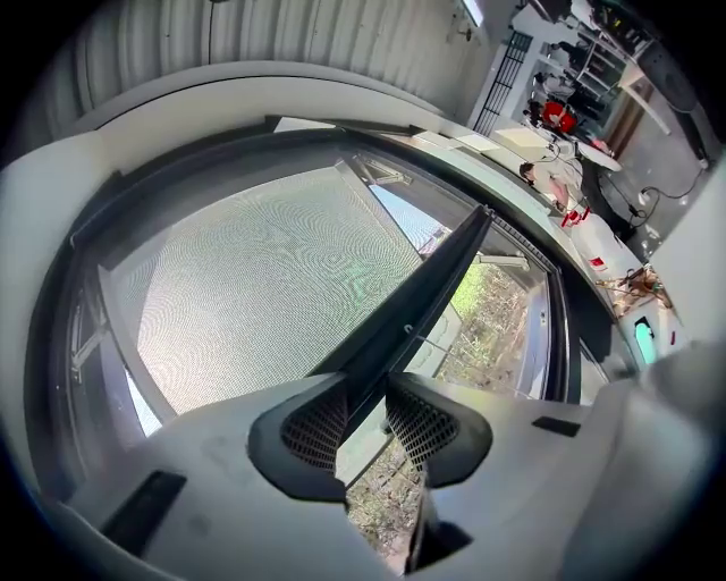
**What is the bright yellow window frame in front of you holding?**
The frame is dark, not yellow; it holds a mesh screen.

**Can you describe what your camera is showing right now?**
My gripper is in front of a dark-framed window with a mesh screen and plants outside, while a cluttered room with a person in a light top shows at the upper right.

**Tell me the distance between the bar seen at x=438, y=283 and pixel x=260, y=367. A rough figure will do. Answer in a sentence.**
The bar seen at x=438, y=283 and pixel x=260, y=367 sit about 374 mm from each other.

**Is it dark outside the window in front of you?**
No, it's daylight out there.

